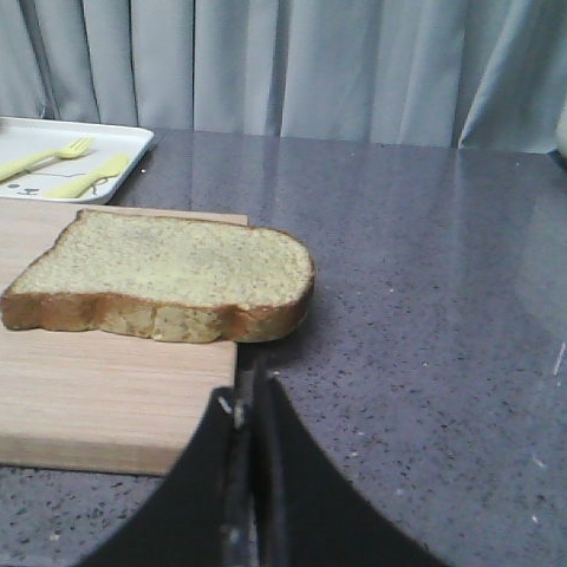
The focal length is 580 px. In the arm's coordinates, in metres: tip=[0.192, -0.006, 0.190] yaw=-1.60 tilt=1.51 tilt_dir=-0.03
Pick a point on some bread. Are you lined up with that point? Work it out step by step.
Bread: at (163, 277)
Going straight down, the gripper lands: below the picture
Error right in the picture ≈ -0.039 m
Error up in the picture ≈ 0.163 m
Picture right, in the arm's axes = (cos(yaw), sin(yaw)) = (cos(-1.60), sin(-1.60)) = (-0.029, -1.000)
Picture up, in the arm's axes = (-sin(yaw), cos(yaw)) = (1.000, -0.029)
Move = error right × picture right + error up × picture up = -0.039 × (-0.029, -1.000) + 0.163 × (1.000, -0.029) = (0.164, 0.034) m
Goal = tip + move = (0.192, -0.006) + (0.164, 0.034) = (0.356, 0.028) m
Length of the move = √(0.164² + 0.034²) = 0.167 m
Lined up (within 0.02 m)? 0.167 ≥ 0.02, so no
